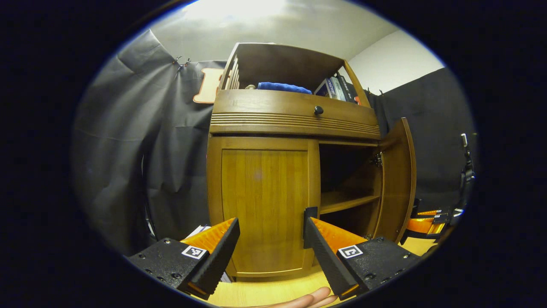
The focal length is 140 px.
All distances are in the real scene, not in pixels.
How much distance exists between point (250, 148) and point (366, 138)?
0.36m

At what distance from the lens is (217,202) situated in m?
0.27

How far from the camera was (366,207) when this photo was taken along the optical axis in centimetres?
42.8

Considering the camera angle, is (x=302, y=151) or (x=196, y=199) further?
(x=196, y=199)

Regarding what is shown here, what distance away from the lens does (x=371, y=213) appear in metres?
0.40

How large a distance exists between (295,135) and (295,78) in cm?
57.8

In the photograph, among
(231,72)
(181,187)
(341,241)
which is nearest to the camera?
(341,241)

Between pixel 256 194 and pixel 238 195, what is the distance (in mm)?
41

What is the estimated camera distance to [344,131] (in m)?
0.35

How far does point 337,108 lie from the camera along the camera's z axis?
1.198 ft

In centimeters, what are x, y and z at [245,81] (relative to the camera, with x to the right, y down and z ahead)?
(-16.8, -51.2, 69.6)

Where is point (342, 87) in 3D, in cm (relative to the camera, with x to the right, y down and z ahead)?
(33.1, -37.5, 51.0)

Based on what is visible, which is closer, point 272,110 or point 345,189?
point 272,110

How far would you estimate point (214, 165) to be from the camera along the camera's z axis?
284mm

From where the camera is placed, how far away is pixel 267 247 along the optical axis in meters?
0.28

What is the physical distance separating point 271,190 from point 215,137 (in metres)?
0.19

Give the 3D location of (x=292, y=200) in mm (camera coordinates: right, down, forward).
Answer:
(47, 120, 309)

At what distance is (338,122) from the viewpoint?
14.00 inches

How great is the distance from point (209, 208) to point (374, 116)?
24.33 inches

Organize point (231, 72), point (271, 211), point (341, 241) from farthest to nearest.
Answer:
point (231, 72) → point (271, 211) → point (341, 241)

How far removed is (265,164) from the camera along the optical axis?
0.31m

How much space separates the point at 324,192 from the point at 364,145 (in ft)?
1.08
